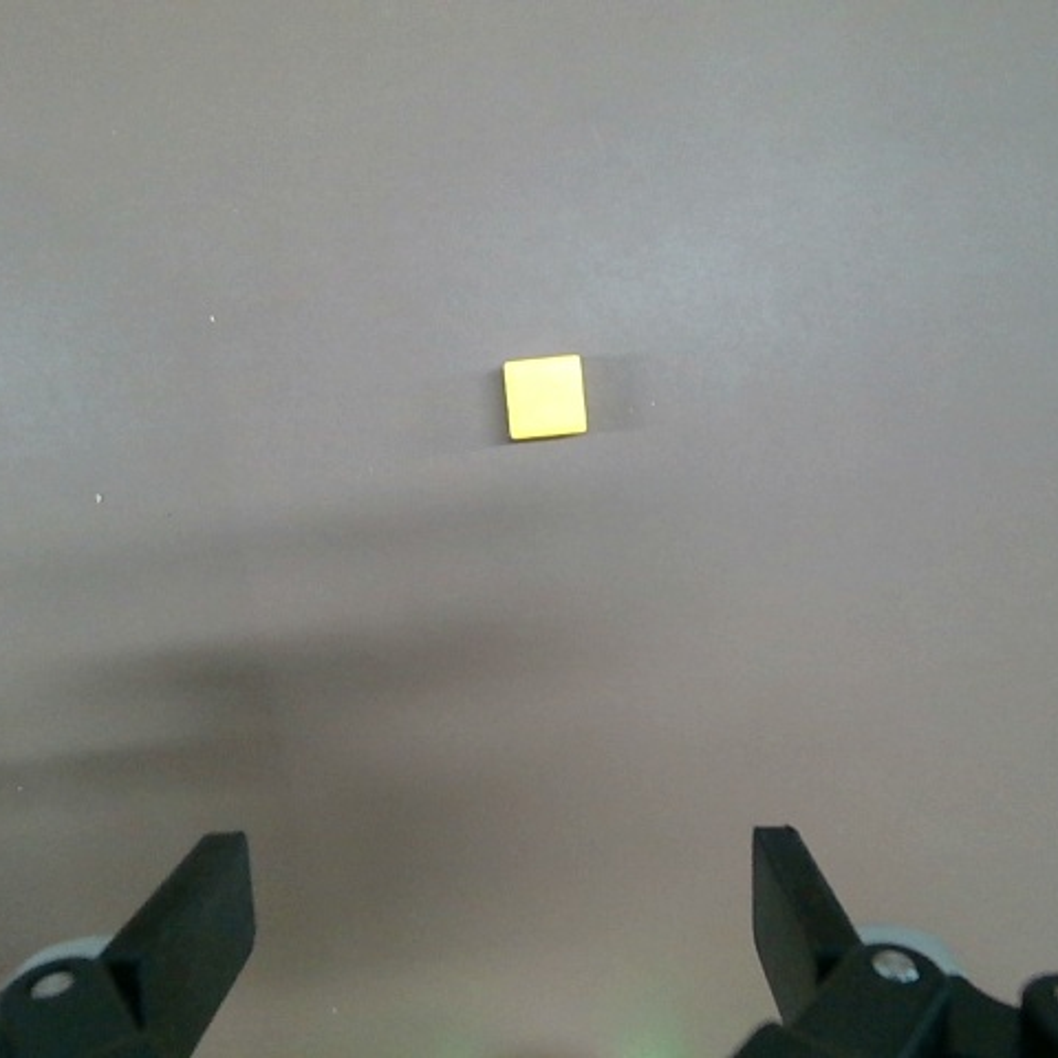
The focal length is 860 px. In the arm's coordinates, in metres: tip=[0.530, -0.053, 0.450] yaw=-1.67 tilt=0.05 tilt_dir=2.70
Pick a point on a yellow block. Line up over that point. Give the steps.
Yellow block: at (545, 402)
Where the gripper would land: (548, 511)
Gap right in the picture: about 0.000 m
Gap up in the picture: about 0.078 m
Picture right, in the arm's axes = (cos(yaw), sin(yaw)) = (cos(-1.67), sin(-1.67)) = (-0.099, -0.995)
Picture up, in the arm's axes = (-sin(yaw), cos(yaw)) = (0.995, -0.099)
Move = gap right * picture right + gap up * picture up = 0.000 * (-0.099, -0.995) + 0.078 * (0.995, -0.099) = (0.078, -0.008) m
Goal = tip + move = (0.530, -0.053) + (0.078, -0.008) = (0.608, -0.061) m
Distance to move = sqrt(0.078^2 + (-0.008)^2) = 0.078 m
Lined up to begin with (within 0.02 m)? 0.078 >= 0.02, so no
